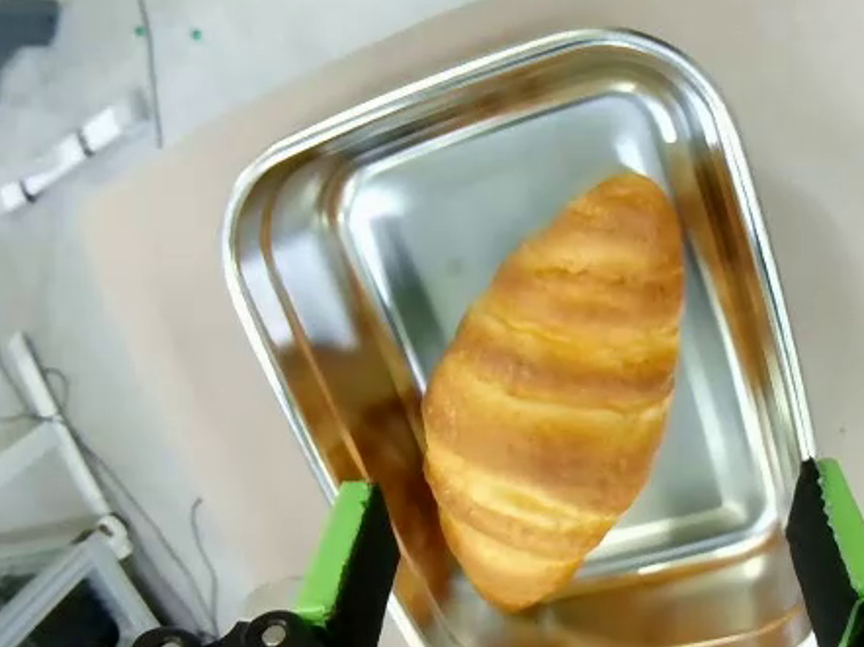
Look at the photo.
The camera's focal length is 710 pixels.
### Does the golden-brown croissant fit in 10cm of space side to side? Answer yes or no.
yes

